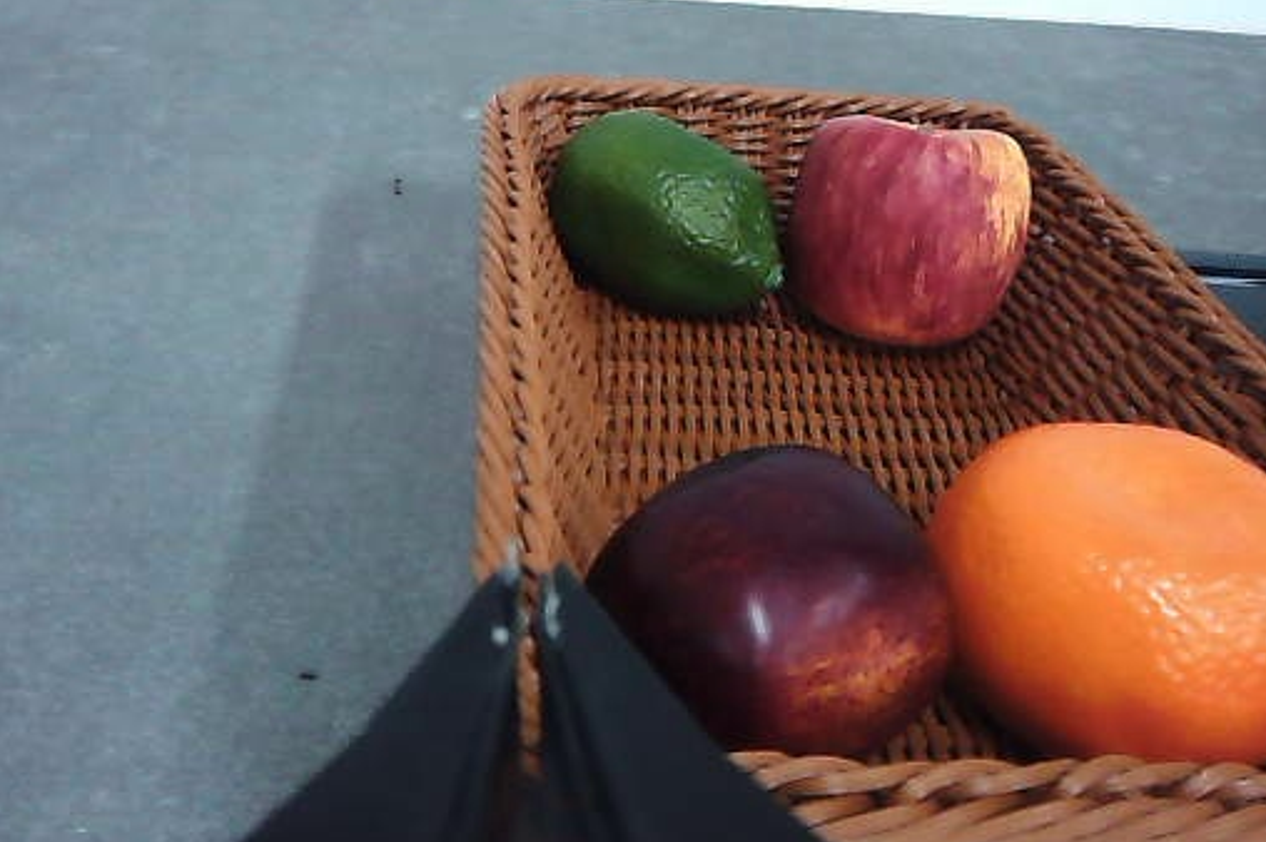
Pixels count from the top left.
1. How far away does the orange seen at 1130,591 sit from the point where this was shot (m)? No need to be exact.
Roughly 0.21 m.
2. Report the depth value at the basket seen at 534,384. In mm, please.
Roughly 246 mm.
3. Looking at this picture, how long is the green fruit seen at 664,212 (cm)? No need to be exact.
Roughly 8 cm.
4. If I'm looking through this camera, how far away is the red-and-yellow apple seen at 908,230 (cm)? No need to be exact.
Roughly 33 cm.
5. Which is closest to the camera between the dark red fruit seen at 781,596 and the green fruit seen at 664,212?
The dark red fruit.
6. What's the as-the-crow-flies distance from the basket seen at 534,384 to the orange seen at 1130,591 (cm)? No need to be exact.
Roughly 12 cm.
